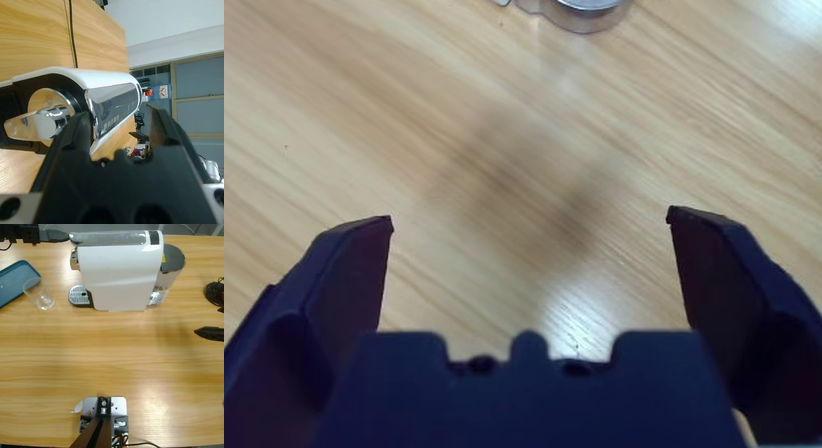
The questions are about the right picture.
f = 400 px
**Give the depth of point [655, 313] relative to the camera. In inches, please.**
The depth is 9.6 inches.

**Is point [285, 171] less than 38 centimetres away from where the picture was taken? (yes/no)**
Yes

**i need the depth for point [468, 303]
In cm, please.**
About 24.8 centimetres.

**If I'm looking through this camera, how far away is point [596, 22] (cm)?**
24.9 centimetres or so.

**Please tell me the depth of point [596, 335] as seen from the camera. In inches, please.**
9.6 inches, roughly.

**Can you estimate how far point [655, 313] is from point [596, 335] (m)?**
About 0.039 metres, straight-line.

